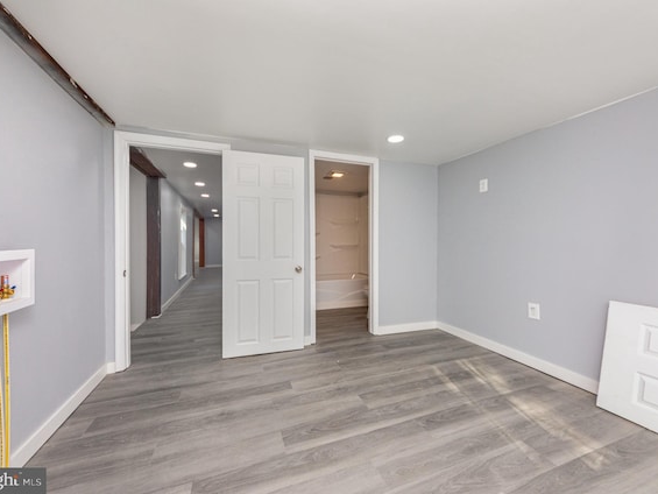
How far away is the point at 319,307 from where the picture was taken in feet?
15.8

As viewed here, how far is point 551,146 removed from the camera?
2.31m

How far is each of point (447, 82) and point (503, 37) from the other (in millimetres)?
407

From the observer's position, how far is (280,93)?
1923 mm

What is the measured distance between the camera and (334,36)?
4.53 ft

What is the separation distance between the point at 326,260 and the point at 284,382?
320 centimetres

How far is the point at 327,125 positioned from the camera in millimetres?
2436

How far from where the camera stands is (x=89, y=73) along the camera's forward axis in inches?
68.9

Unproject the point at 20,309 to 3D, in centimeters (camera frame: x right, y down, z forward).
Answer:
(-151, 31, 141)

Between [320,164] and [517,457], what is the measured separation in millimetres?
3340

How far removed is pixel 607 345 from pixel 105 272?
4.01 meters

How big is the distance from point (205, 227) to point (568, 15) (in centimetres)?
1297

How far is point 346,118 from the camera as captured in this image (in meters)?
2.29

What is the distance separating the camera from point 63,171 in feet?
6.00

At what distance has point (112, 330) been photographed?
2484mm

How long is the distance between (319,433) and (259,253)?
68.2 inches

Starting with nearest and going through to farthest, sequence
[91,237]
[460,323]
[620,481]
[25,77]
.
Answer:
[620,481] < [25,77] < [91,237] < [460,323]

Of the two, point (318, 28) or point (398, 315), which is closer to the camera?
point (318, 28)

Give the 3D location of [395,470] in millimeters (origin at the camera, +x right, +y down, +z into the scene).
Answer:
(336, 1112, 1350)

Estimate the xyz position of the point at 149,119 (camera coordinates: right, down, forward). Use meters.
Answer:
(-1.50, -1.08, 2.37)

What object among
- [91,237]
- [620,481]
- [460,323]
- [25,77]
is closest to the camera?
[620,481]

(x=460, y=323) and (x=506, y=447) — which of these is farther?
(x=460, y=323)

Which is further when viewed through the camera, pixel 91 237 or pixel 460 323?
pixel 460 323
